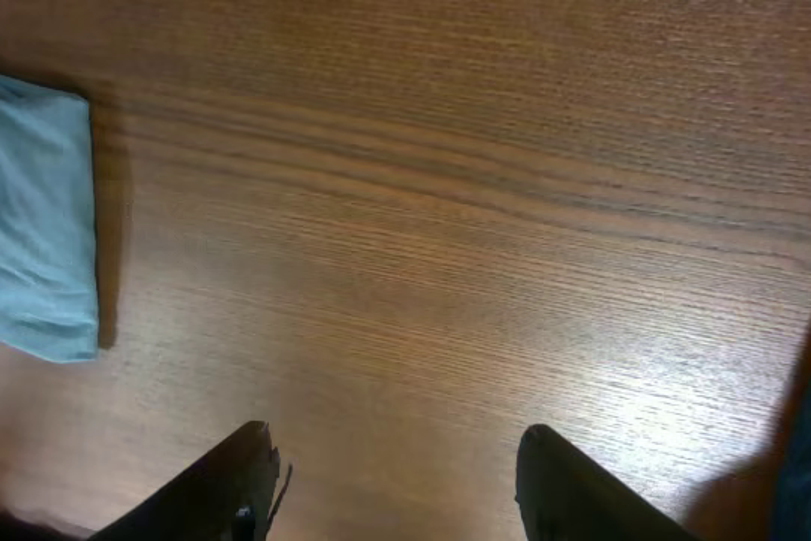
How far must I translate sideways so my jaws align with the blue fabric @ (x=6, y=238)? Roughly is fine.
Left 20 cm
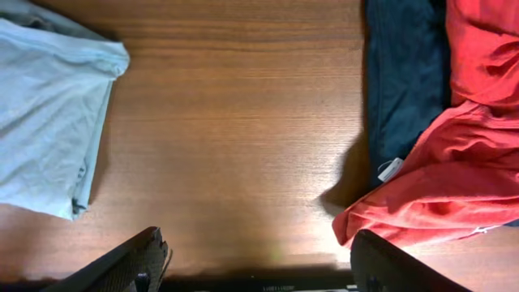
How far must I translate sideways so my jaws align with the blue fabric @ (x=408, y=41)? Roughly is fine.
Right 15 cm
